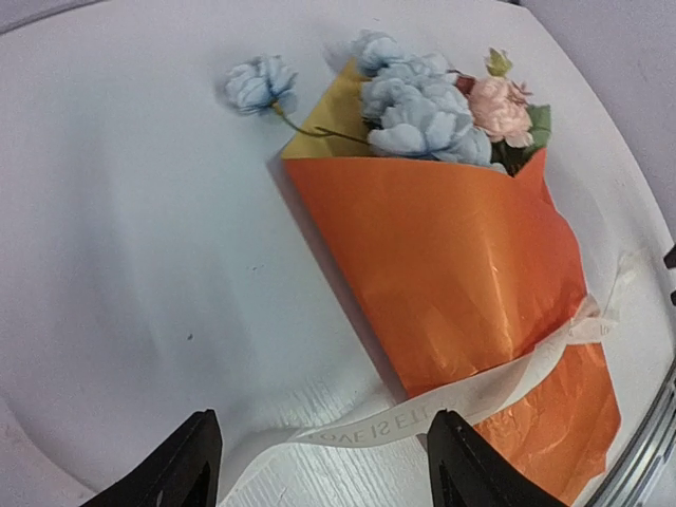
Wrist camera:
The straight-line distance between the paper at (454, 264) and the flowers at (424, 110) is 10cm.
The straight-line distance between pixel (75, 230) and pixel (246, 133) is 15cm.
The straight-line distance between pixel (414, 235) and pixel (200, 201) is 15cm.
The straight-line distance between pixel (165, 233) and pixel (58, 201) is 9cm.
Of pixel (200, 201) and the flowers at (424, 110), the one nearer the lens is the flowers at (424, 110).
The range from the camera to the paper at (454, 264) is 21cm.
